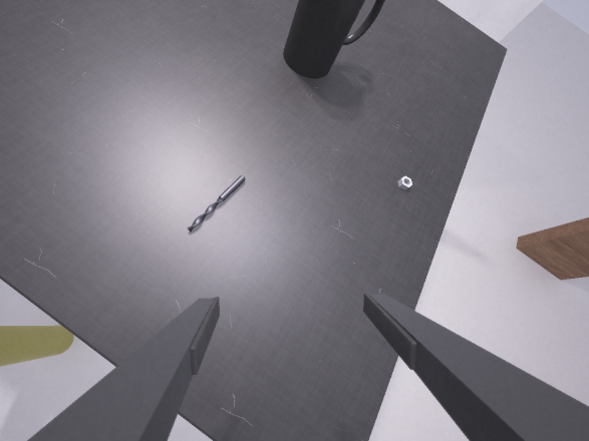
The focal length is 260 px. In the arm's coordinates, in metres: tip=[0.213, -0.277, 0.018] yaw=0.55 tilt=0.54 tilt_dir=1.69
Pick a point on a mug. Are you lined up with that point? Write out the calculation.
Mug: at (327, 25)
Going straight down, the gripper lands at: (251, 313)
Offset right in the picture ≈ 0.070 m
Offset up in the picture ≈ 0.281 m
Picture right, in the arm's axes = (cos(yaw), sin(yaw)) = (cos(0.55), sin(0.55)) = (0.853, 0.523)
Picture up, in the arm's axes = (-sin(yaw), cos(yaw)) = (-0.523, 0.853)
Move = offset right × picture right + offset up × picture up = 0.070 × (0.853, 0.523) + 0.281 × (-0.523, 0.853) = (-0.087, 0.276) m
Target = tip + move = (0.213, -0.277) + (-0.087, 0.276) = (0.126, -0.001) m
Distance to move = √((-0.087)² + 0.276²) = 0.289 m
Lined up (within 0.02 m)? 0.289 ≥ 0.02, so no
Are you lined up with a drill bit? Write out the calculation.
Drill bit: at (218, 201)
Going straight down, the gripper lands at: (251, 313)
Offset right in the picture ≈ -0.031 m
Offset up in the picture ≈ 0.094 m
Picture right, in the arm's axes = (cos(yaw), sin(yaw)) = (cos(0.55), sin(0.55)) = (0.853, 0.523)
Picture up, in the arm's axes = (-sin(yaw), cos(yaw)) = (-0.523, 0.853)
Move = offset right × picture right + offset up × picture up = -0.031 × (0.853, 0.523) + 0.094 × (-0.523, 0.853) = (-0.076, 0.064) m
Target = tip + move = (0.213, -0.277) + (-0.076, 0.064) = (0.137, -0.213) m
Distance to move = √((-0.076)² + 0.064²) = 0.099 m
Lined up (within 0.02 m)? 0.099 ≥ 0.02, so no
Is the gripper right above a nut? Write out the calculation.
Nut: at (404, 182)
Going straight down, the gripper lands at: (251, 313)
Offset right in the picture ≈ 0.181 m
Offset up in the picture ≈ 0.141 m
Picture right, in the arm's axes = (cos(yaw), sin(yaw)) = (cos(0.55), sin(0.55)) = (0.853, 0.523)
Picture up, in the arm's axes = (-sin(yaw), cos(yaw)) = (-0.523, 0.853)
Move = offset right × picture right + offset up × picture up = 0.181 × (0.853, 0.523) + 0.141 × (-0.523, 0.853) = (0.081, 0.215) m
Target = tip + move = (0.213, -0.277) + (0.081, 0.215) = (0.294, -0.062) m
Distance to move = √(0.081² + 0.215²) = 0.230 m
Lined up (within 0.02 m)? 0.230 ≥ 0.02, so no
